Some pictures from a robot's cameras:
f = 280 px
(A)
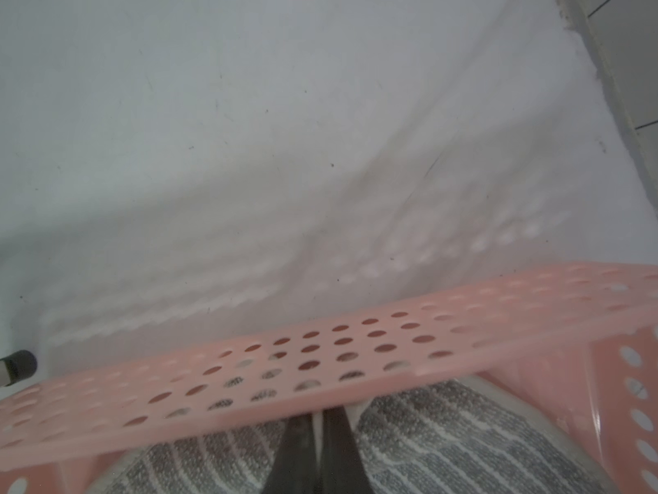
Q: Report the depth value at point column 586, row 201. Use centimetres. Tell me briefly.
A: 15.8cm, roughly.
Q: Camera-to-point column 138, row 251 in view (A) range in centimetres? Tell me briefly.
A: 15.1cm, roughly.
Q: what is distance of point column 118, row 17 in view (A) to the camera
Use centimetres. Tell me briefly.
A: 14.9cm from the camera.
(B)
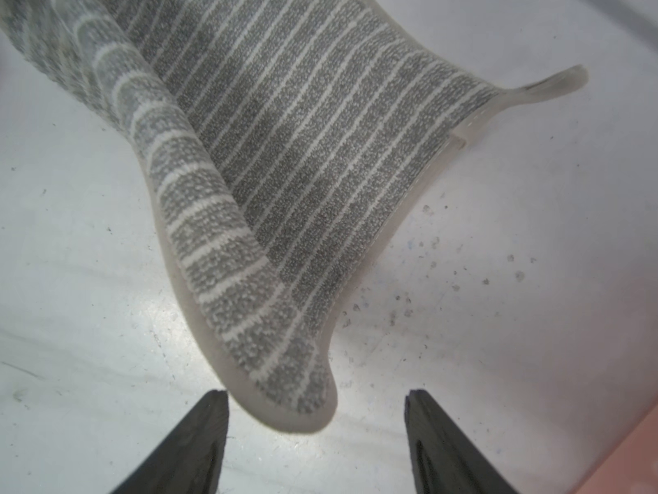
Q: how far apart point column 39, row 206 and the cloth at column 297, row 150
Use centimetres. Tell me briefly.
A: They're about 15.6cm apart.
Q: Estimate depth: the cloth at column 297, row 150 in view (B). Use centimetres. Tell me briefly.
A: The camera is 15.6cm from the cloth at column 297, row 150 in view (B).
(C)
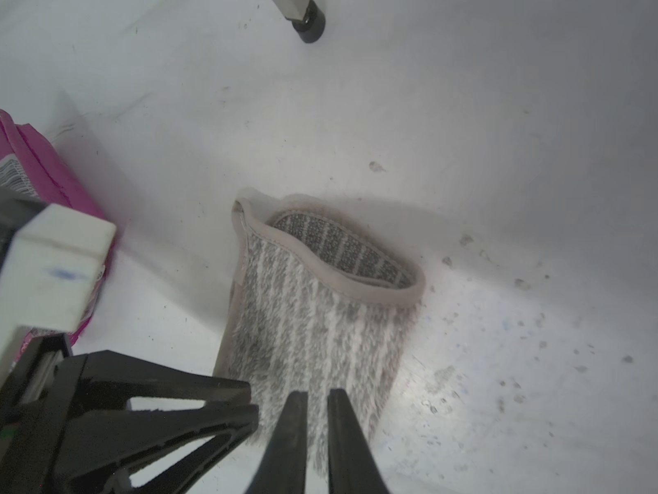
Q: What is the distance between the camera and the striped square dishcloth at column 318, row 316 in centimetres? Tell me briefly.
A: It's about 16.1cm away.
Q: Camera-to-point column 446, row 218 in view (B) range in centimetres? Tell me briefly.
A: It's roughly 15.6cm from the lens.
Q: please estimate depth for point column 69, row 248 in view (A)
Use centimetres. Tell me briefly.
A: About 15.0cm.
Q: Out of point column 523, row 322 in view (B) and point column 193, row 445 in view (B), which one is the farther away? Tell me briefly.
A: Probably point column 523, row 322 in view (B).
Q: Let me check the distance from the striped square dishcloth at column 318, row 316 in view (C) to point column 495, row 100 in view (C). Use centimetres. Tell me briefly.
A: About 13.3cm.
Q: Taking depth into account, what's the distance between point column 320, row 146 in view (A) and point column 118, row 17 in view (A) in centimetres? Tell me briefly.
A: Just about 13.0cm.
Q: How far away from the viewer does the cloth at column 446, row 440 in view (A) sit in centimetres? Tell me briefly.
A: The camera is 13.8cm from the cloth at column 446, row 440 in view (A).
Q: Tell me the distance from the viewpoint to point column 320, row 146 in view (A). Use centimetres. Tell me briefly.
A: Looks like 15.3cm.
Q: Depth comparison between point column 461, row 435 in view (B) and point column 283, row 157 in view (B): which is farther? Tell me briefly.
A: That would be point column 283, row 157 in view (B).
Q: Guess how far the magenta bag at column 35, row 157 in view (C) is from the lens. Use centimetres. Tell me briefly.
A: Approximately 21.4cm.
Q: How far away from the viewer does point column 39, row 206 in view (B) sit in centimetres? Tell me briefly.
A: Somewhere near 15.8cm.
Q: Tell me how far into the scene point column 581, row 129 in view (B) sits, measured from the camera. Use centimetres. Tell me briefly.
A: Approximately 15.7cm.
